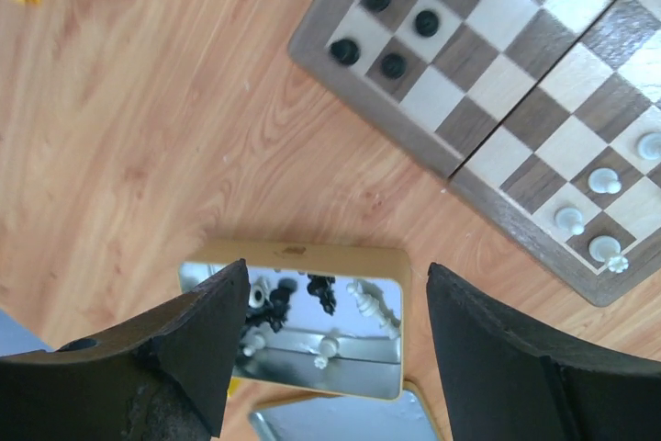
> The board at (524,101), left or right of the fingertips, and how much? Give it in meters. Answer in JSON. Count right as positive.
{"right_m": 0.115}
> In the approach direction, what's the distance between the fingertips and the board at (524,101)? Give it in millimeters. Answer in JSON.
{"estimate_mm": 134}
